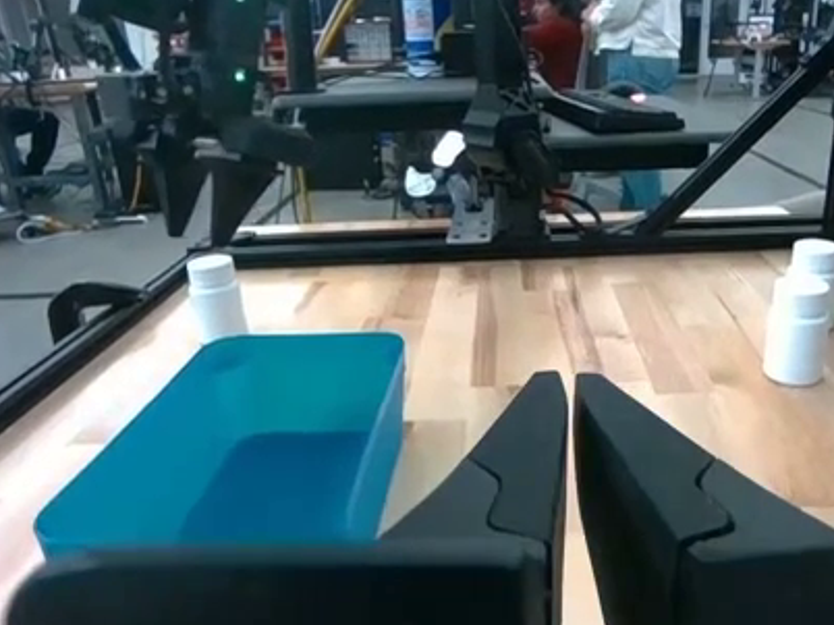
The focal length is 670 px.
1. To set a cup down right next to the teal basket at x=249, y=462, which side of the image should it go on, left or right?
left
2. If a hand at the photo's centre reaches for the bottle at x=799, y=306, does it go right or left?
right
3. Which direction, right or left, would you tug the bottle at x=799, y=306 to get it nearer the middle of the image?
left
